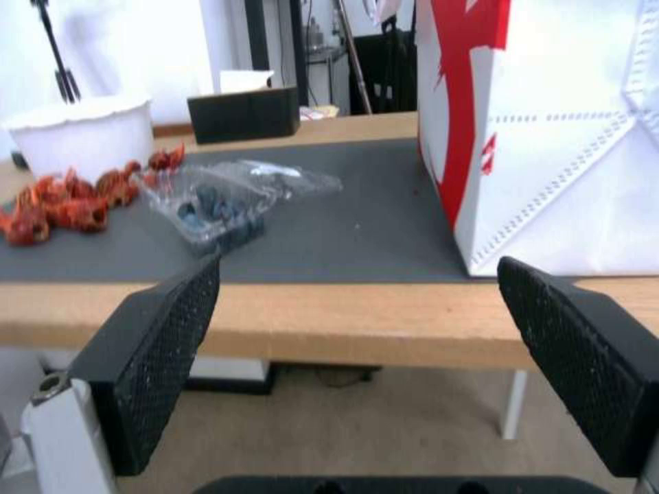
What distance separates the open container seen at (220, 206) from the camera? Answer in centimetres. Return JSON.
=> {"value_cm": 39.1}
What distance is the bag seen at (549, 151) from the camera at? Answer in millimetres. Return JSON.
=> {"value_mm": 220}
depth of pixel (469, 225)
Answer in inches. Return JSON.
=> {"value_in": 9.9}
